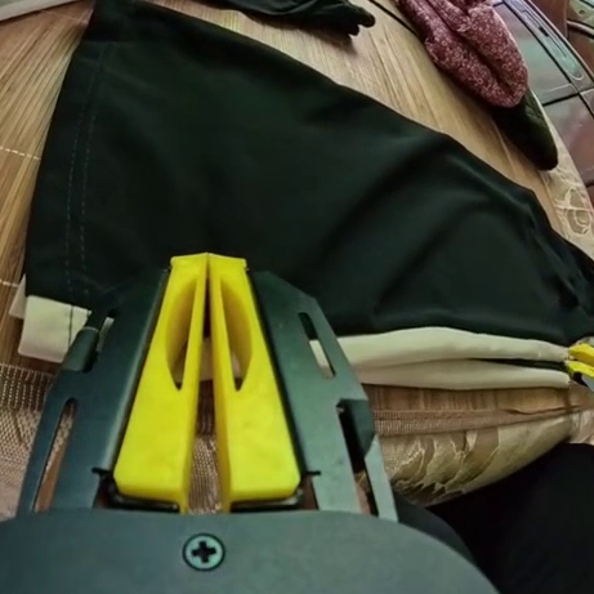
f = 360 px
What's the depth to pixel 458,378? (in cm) 28.5 cm
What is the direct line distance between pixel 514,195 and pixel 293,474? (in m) 0.652 m
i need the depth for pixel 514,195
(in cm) 56.3 cm
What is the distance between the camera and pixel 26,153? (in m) 0.148 m
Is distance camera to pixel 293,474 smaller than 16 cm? Yes
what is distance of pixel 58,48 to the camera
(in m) 0.178 m
